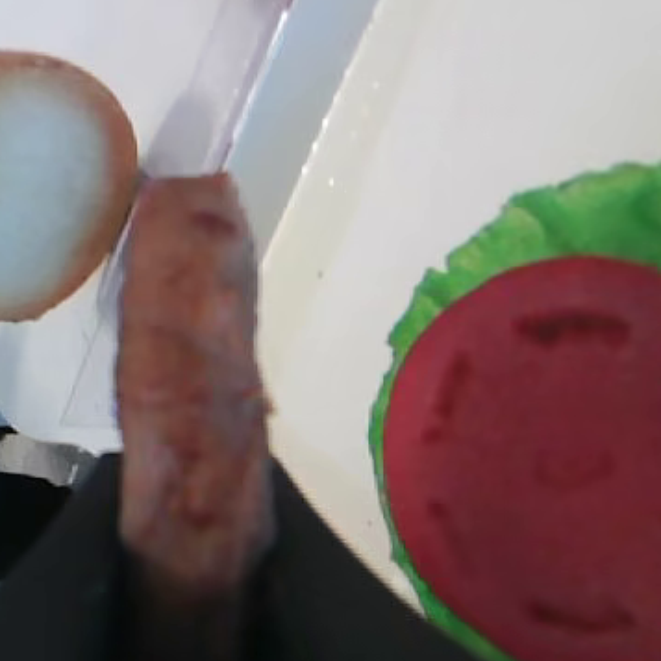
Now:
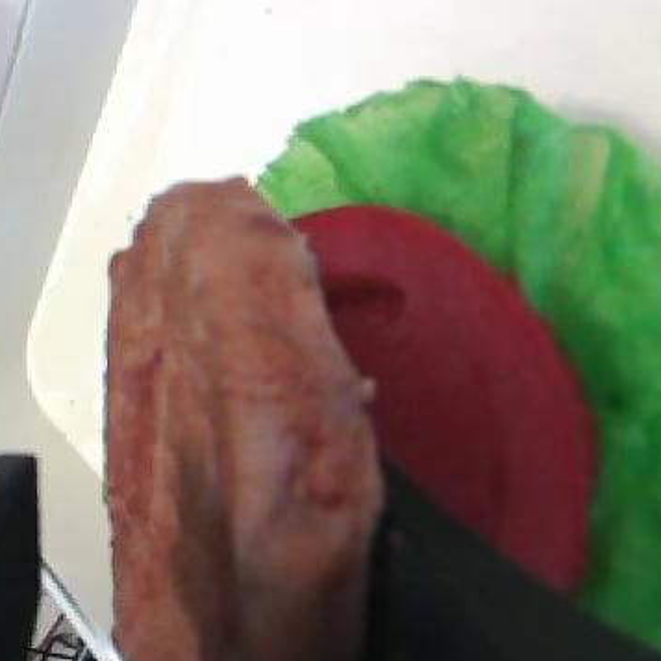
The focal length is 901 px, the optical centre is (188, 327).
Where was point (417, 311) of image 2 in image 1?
[639, 338]
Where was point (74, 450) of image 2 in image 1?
hidden
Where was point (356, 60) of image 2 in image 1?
[544, 146]
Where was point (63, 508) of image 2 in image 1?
hidden
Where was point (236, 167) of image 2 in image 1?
[426, 232]
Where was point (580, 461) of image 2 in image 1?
out of view
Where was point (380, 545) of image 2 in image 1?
on the gripper
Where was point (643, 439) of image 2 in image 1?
out of view
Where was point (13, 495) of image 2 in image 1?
on the gripper
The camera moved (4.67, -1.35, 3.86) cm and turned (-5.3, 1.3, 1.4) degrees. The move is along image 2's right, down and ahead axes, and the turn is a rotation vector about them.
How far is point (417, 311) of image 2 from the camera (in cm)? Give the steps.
Match in image 1: (639, 338)
Lens distortion: small
Without the rotation = (639, 338) rotated by (5.3, -1.3, -1.4) degrees = (614, 244)
Disparity in x = 614 - 417 = 197 px
Pixels from centre = 614 - 188 = 426 px
Depth = (focal length * move right - pixels from centre * move ahead) / disparity = (901 * 4.67 - 426 * 3.86) / 197 = (4207.67 - 1644.36) / 197 = 2563.31 / 197 = 13.0 cm
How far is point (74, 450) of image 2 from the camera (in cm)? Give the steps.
Match in image 1: hidden, so can't triangulate
Depth ~ 24.8 cm
